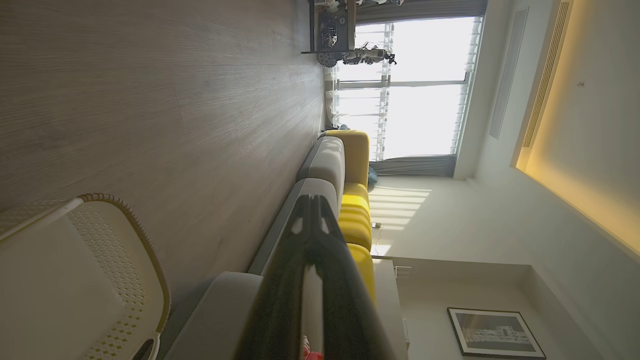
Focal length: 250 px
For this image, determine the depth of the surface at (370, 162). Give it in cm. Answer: Somewhere near 433.9 cm.
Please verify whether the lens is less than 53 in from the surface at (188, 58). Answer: Yes
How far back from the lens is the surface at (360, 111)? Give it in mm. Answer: The camera is 4046 mm from the surface at (360, 111).
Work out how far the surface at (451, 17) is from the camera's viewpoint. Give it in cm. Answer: It's about 333.7 cm away.
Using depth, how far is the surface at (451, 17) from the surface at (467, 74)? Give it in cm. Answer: approx 88.3 cm
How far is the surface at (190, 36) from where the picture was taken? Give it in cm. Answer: Around 72.4 cm.
